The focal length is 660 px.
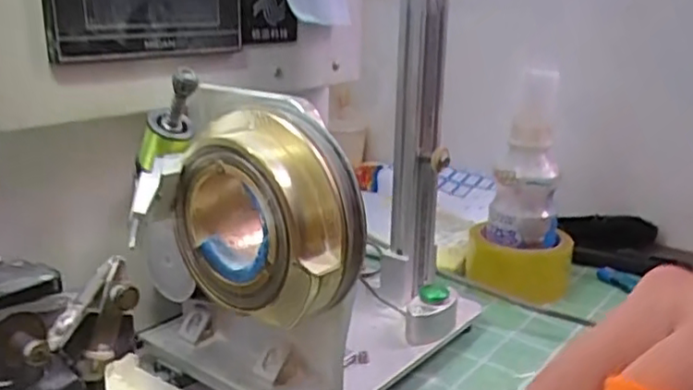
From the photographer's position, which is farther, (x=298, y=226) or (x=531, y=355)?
(x=531, y=355)

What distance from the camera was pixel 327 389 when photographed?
0.39 meters

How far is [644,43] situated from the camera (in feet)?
2.55

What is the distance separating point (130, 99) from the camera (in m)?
0.39

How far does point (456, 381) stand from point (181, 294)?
20.8 cm

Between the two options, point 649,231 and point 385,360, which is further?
point 649,231

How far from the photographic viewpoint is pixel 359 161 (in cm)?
100.4

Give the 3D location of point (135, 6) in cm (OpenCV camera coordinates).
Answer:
(-11.7, -10.4, 36.3)

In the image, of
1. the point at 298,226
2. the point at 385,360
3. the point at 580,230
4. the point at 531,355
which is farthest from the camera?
the point at 580,230

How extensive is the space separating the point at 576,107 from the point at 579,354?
2.090 ft

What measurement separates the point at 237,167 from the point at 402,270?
0.24m

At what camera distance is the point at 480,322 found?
0.55m

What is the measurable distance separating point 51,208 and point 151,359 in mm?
118

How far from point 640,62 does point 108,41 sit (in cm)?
64.0

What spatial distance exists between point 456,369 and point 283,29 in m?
0.29

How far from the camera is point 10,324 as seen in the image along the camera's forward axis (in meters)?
0.27

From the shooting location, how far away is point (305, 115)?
34.8 centimetres

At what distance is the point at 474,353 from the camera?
1.703 ft

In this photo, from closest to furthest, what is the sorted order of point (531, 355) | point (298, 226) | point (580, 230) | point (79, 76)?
point (298, 226), point (79, 76), point (531, 355), point (580, 230)

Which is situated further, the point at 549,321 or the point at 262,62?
the point at 549,321

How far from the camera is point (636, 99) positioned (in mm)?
794

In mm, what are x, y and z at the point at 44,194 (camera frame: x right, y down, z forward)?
(-183, 0, 398)

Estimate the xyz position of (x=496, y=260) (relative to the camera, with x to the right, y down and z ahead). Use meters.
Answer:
(0.136, 0.059, 0.596)
